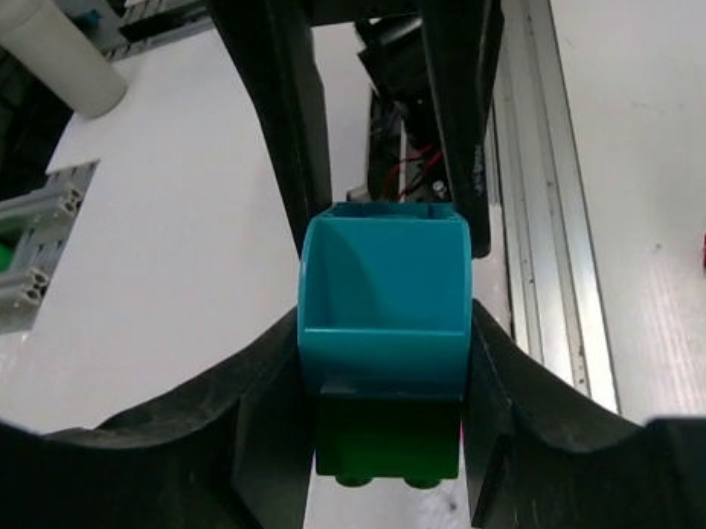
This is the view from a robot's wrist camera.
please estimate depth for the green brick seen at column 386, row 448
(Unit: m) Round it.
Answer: 0.12 metres
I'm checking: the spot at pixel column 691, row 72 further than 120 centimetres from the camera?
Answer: no
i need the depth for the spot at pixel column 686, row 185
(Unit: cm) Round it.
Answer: 43 centimetres
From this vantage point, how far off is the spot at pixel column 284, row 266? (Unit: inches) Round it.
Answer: 22 inches
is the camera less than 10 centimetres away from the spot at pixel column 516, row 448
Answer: yes
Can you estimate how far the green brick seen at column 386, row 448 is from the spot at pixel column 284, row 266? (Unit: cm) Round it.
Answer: 45 centimetres
